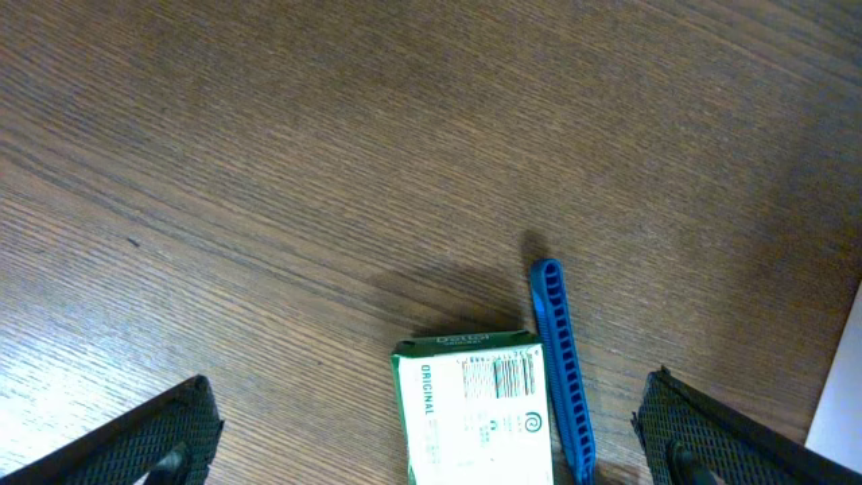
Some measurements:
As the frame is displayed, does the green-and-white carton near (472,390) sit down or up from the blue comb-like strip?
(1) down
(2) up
(1)

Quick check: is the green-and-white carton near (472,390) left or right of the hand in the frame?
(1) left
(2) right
(2)

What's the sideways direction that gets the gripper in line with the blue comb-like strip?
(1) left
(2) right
(2)

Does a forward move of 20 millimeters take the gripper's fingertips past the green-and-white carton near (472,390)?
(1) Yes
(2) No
(2)

